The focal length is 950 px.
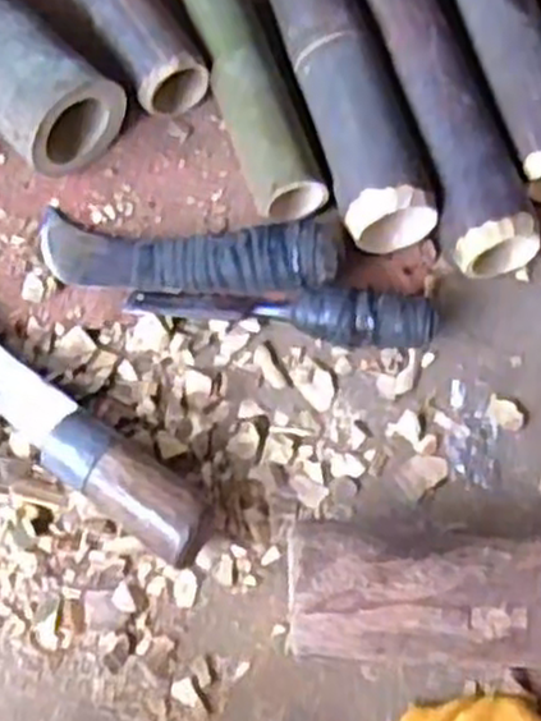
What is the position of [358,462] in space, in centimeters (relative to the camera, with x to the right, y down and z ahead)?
(5.3, 5.9, 59.6)

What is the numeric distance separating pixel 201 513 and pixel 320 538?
0.225 ft

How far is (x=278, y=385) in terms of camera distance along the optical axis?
61.1cm

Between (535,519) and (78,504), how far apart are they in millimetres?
268

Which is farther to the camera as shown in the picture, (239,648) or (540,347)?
(540,347)

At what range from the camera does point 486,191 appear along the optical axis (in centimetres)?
60.4

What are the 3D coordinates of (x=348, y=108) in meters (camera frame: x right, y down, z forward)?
(0.051, -0.165, 0.604)

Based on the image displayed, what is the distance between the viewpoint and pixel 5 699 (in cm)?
55.3

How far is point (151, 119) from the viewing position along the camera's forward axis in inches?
26.23

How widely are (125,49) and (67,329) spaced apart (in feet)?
0.66

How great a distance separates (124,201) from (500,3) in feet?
0.99

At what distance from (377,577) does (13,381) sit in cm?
25.0

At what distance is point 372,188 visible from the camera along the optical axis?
595 mm

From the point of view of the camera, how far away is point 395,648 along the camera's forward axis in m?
0.51

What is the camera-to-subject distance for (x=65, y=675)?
55.7 cm

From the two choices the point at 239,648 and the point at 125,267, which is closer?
the point at 239,648

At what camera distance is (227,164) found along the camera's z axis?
66.0 centimetres

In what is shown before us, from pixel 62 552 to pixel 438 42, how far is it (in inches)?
16.18

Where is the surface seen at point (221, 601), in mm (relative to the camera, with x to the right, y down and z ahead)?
(-28, 133, 570)

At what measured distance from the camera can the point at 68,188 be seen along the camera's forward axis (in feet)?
2.17

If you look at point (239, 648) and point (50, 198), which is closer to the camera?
point (239, 648)
